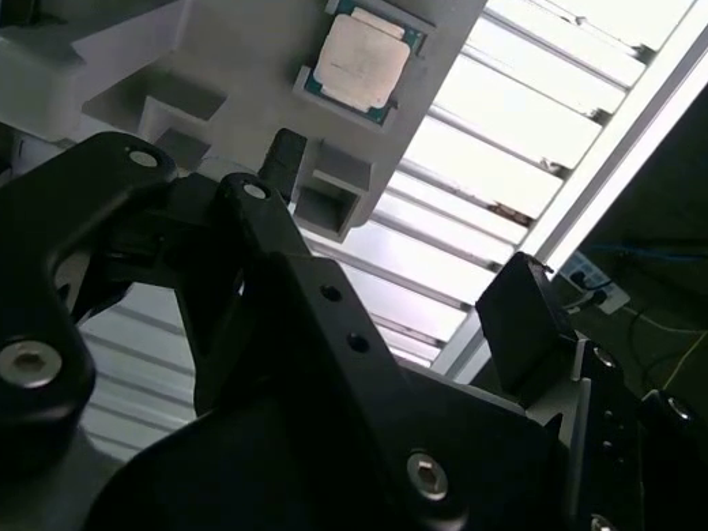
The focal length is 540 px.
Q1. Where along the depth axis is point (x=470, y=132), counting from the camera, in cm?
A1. 32.0 centimetres

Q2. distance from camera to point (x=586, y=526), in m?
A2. 0.068 metres

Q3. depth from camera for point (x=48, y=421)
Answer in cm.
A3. 5.5 centimetres

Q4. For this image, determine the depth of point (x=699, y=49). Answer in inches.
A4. 11.2 inches

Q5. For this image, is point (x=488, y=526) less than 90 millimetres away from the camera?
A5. yes

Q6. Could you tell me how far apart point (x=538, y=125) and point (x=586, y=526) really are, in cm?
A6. 28.5 centimetres

